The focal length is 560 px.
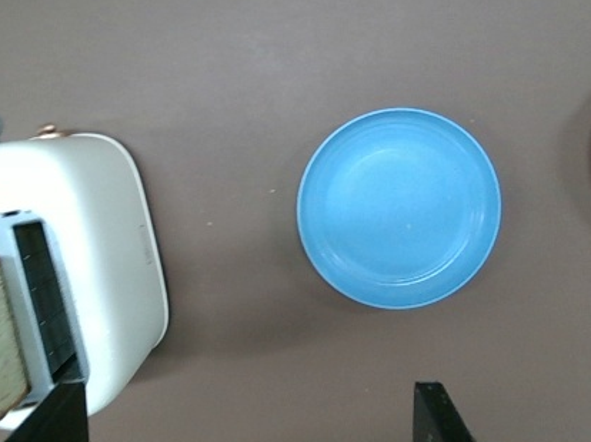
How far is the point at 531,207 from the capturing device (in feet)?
1.86

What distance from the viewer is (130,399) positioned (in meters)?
0.60

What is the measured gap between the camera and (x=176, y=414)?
23.84 inches

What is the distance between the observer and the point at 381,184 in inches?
21.93

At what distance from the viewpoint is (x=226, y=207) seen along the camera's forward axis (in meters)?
0.57

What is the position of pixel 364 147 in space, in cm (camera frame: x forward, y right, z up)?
(54.8, 6.9, 7.4)

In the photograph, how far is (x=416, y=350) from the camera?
59.2 centimetres

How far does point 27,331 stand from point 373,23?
0.41 m

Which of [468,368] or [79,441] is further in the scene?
[468,368]

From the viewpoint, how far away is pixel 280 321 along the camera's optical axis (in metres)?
0.59

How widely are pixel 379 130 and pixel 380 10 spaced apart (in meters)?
0.12

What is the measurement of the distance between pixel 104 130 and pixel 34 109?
7.5 cm

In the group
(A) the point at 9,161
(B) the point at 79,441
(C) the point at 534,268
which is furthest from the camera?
(C) the point at 534,268

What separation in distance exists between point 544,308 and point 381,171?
22.4 cm

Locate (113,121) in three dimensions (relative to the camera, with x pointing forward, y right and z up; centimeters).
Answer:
(55.4, -18.5, 10.1)

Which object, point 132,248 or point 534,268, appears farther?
point 534,268

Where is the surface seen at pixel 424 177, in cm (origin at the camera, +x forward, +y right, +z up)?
(55.5, 12.9, 4.4)

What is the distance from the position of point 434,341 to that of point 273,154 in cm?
25.8

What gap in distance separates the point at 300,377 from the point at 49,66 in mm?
413

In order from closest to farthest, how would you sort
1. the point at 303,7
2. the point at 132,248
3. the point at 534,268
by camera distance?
the point at 132,248
the point at 303,7
the point at 534,268

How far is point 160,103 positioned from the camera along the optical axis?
550mm

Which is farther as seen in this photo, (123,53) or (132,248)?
(123,53)

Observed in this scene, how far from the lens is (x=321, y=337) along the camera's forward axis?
59.0 cm
